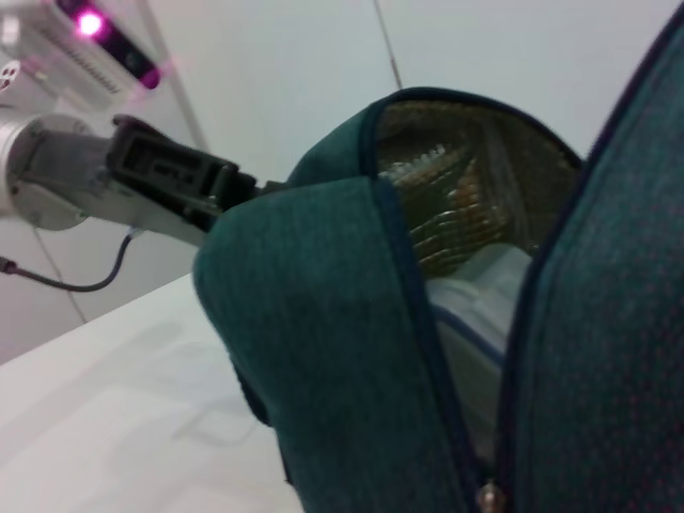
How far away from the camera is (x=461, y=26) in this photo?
51.5 cm

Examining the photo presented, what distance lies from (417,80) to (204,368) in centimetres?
31.8

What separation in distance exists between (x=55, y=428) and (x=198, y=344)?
0.439 ft

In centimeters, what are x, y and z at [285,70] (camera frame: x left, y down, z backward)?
(7.6, -22.8, -78.3)

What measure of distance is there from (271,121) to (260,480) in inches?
23.43

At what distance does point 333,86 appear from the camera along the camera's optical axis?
71.0cm

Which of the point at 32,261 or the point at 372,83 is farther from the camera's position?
the point at 32,261

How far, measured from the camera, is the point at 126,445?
479 mm

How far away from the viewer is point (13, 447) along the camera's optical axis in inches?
20.74

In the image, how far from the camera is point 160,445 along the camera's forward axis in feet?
1.521

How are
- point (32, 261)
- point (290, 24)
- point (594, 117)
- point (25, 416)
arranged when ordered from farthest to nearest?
point (32, 261) > point (290, 24) > point (25, 416) > point (594, 117)

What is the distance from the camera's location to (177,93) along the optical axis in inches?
47.43

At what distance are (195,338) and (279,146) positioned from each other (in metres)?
0.384

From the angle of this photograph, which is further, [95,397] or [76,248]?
[76,248]

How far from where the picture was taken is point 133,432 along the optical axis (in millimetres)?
492

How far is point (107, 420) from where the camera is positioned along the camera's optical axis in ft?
1.708

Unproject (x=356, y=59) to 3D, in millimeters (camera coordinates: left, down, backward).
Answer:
(-7, -200, -652)

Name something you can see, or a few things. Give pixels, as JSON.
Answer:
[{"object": "pale lunch box", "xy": [481, 310]}]
